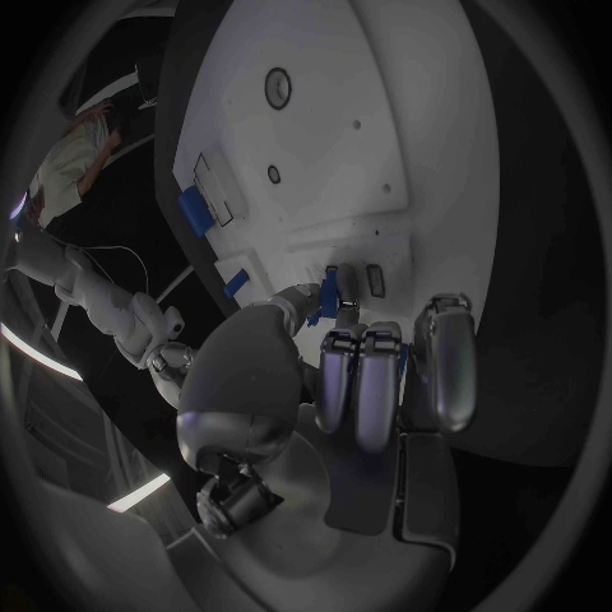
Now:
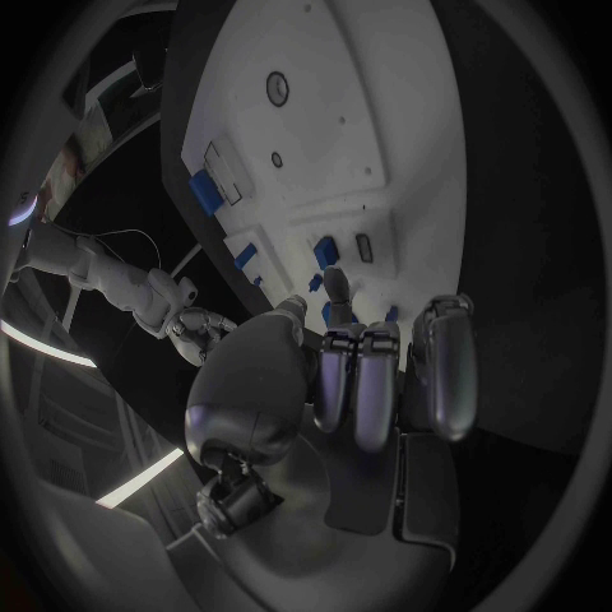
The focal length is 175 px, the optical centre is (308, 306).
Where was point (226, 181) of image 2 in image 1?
[216, 199]
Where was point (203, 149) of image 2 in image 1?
[193, 163]
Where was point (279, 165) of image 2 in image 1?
[277, 180]
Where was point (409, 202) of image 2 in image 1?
[433, 227]
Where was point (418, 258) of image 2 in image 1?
[438, 291]
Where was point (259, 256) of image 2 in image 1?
[252, 284]
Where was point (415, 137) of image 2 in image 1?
[443, 149]
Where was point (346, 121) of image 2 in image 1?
[361, 125]
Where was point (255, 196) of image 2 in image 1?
[248, 218]
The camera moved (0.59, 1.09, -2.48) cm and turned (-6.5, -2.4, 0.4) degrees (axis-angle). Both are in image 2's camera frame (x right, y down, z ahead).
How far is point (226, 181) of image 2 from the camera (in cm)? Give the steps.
In image 1: (216, 199)
Lens distortion: too large to triangulate
Depth ~ 18.5 cm
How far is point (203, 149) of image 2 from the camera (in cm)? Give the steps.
In image 1: (193, 163)
Lens distortion: too large to triangulate
Depth ~ 19.5 cm
